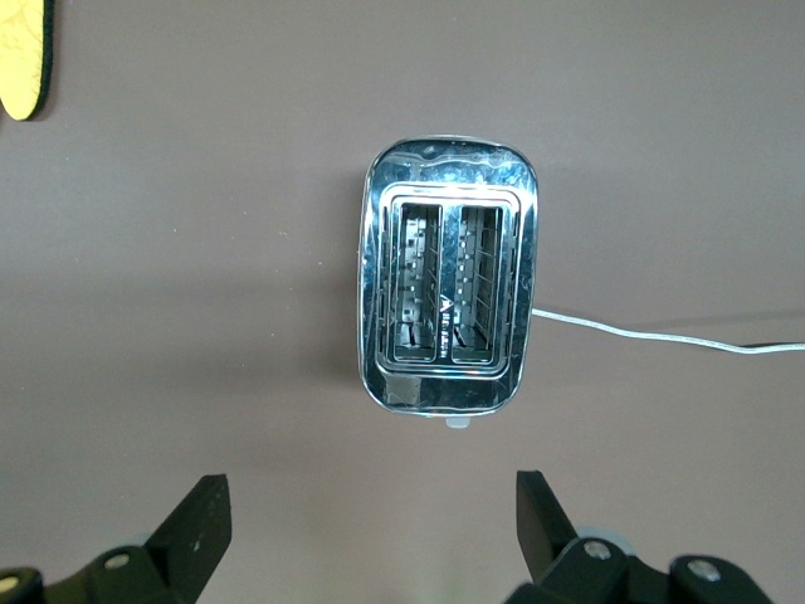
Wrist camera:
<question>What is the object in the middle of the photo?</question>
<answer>It is a two-slot toaster seen from above.</answer>
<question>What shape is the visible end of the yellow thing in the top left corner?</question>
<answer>Rounded</answer>
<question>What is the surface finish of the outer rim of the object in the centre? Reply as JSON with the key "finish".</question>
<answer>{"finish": "shiny and reflective"}</answer>
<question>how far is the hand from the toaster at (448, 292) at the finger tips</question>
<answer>Roughly 276 mm</answer>
